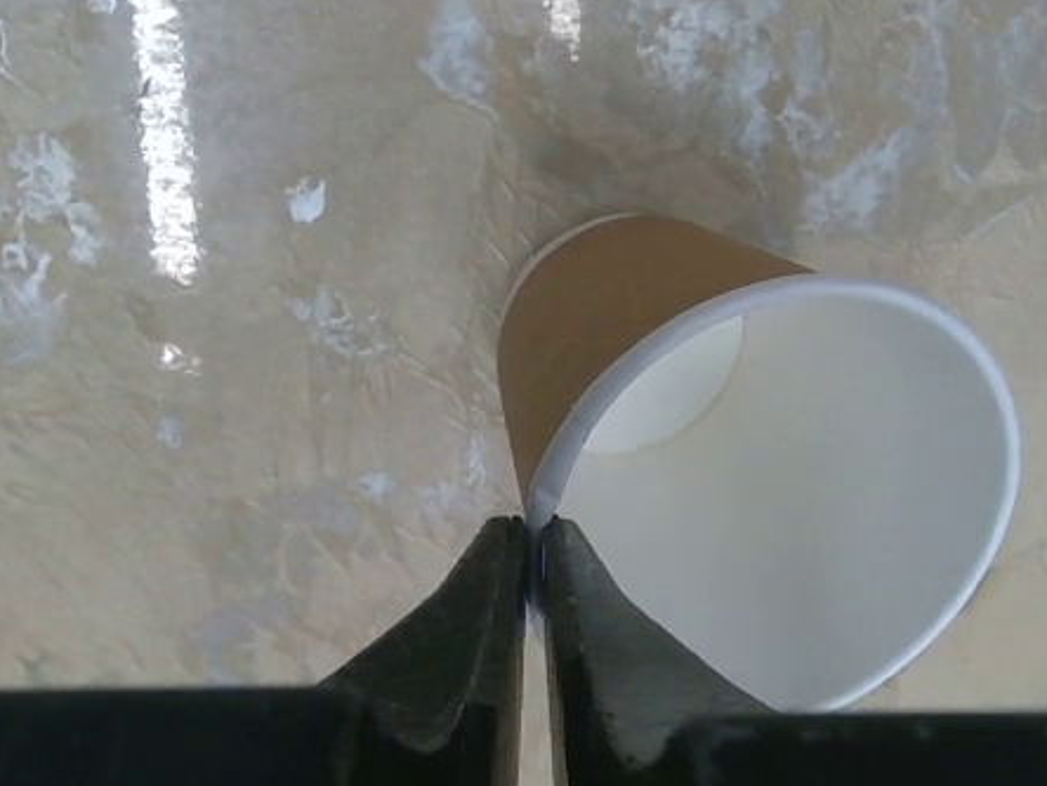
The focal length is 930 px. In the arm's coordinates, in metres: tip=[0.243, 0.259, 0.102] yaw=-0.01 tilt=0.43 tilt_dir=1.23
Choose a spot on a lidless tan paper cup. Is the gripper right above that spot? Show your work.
Lidless tan paper cup: pixel (776, 444)
Where the gripper would land: (486, 347)
Gap right in the image ≈ 0.063 m
Gap up in the image ≈ -0.016 m
Image right, in the arm's axes = (cos(yaw), sin(yaw)) = (cos(-0.01), sin(-0.01)) = (1.000, -0.010)
Image up, in the arm's axes = (-sin(yaw), cos(yaw)) = (0.010, 1.000)
Move = gap right × image right + gap up × image up = 0.063 × (1.000, -0.010) + (-0.016) × (0.010, 1.000) = (0.063, -0.017) m
Target = tip + move = (0.243, 0.259) + (0.063, -0.017) = (0.306, 0.242) m
Distance to move = √(0.063² + (-0.017)²) = 0.065 m
Lined up (within 0.02 m)? 0.065 ≥ 0.02, so no
